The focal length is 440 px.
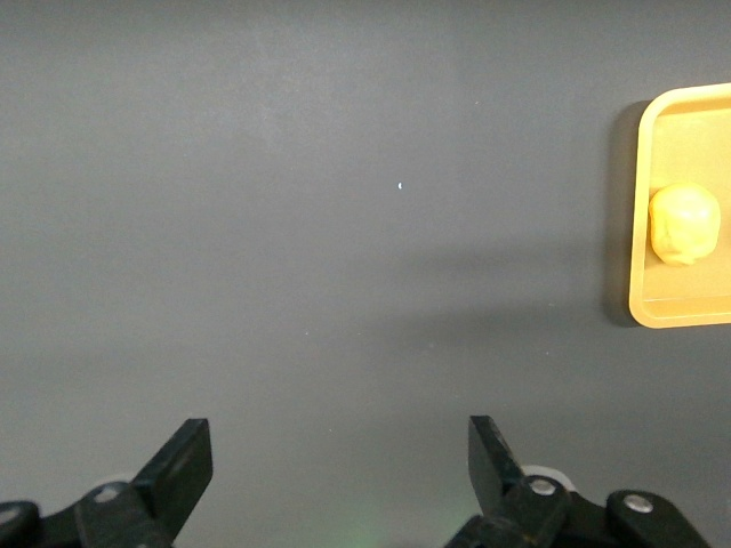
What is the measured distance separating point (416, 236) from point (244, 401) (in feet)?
1.04

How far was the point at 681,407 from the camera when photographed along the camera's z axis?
0.57m

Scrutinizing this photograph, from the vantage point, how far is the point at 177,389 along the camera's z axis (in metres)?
0.60

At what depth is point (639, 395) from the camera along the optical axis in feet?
1.86

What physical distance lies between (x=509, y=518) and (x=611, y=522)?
2.5 centimetres

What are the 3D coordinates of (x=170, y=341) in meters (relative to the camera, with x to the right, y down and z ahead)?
(-0.260, 0.083, 0.578)

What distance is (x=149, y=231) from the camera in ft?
1.77

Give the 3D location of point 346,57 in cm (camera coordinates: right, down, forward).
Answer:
(-2.4, -24.1, 48.0)

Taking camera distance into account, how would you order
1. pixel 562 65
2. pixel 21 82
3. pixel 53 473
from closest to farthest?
pixel 562 65 → pixel 21 82 → pixel 53 473

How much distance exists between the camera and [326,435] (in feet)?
1.98

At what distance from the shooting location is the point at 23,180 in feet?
1.74

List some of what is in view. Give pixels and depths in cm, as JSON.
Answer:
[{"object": "tray", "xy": [635, 285], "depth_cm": 50.7}, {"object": "potato", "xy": [683, 223], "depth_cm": 45.8}]

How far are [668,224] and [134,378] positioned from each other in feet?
2.22

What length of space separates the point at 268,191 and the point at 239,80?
125mm

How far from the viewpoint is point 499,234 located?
1.713 feet

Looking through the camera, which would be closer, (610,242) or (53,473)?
(610,242)

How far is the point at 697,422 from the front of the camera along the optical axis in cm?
57.3

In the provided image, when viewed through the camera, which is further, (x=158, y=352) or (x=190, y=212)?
(x=158, y=352)
